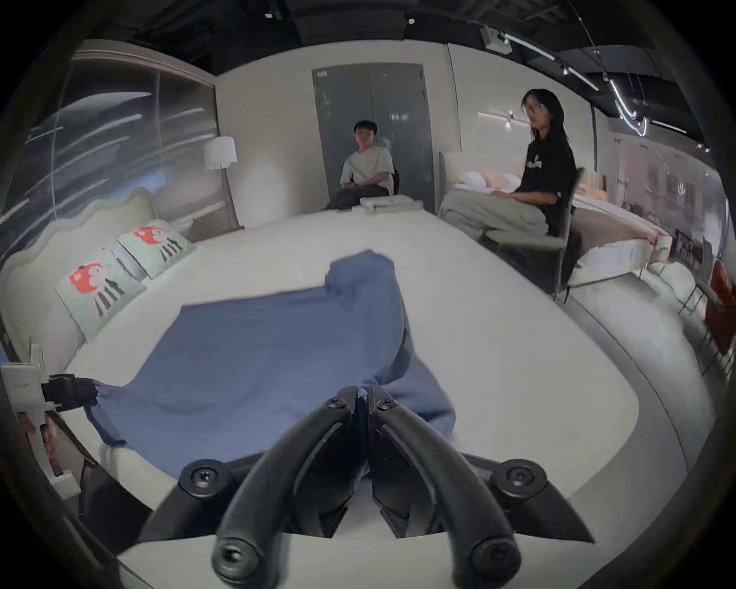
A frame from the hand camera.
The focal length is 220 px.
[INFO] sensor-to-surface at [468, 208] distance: 0.9 m
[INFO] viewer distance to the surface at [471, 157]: 2.3 m
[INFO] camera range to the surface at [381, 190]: 1.6 m
